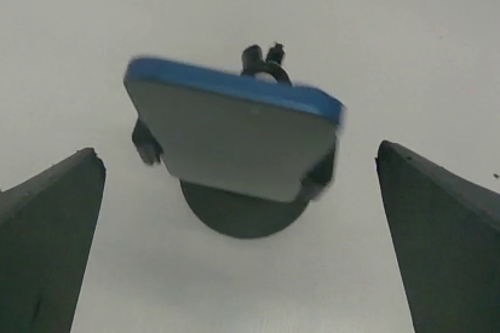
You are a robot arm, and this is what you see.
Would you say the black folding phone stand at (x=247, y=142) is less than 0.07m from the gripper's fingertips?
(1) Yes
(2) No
1
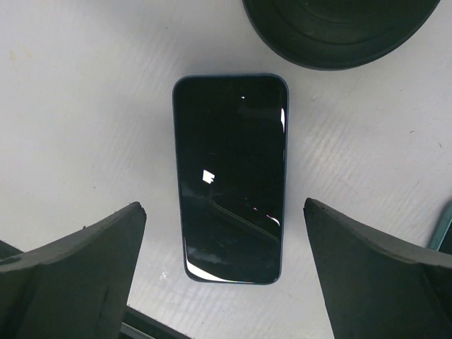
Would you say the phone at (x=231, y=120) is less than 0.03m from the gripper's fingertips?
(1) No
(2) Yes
1
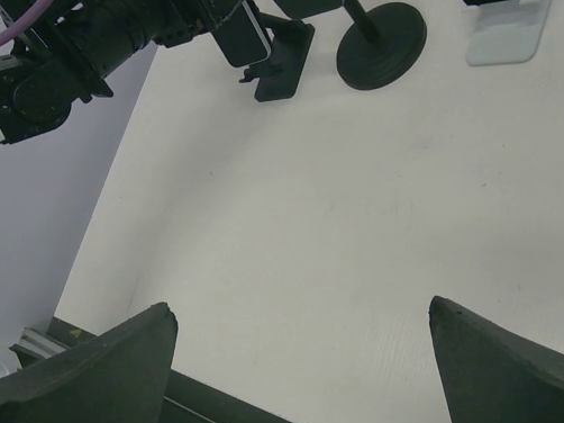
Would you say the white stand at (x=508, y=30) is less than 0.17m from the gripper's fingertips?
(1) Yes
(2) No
2
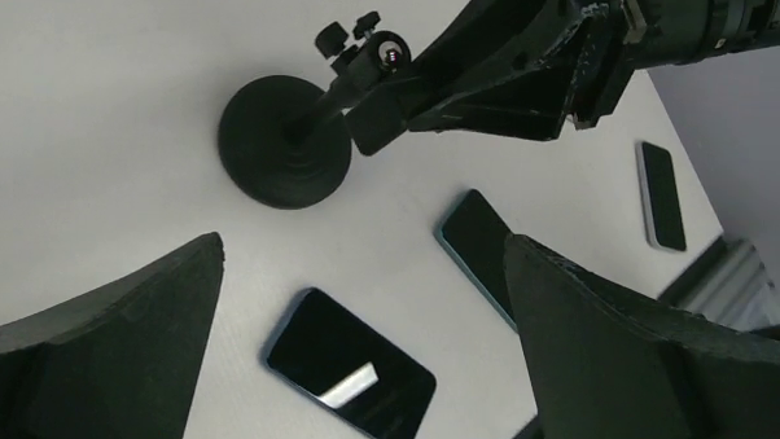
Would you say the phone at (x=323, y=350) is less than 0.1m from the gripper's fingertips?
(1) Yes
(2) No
2
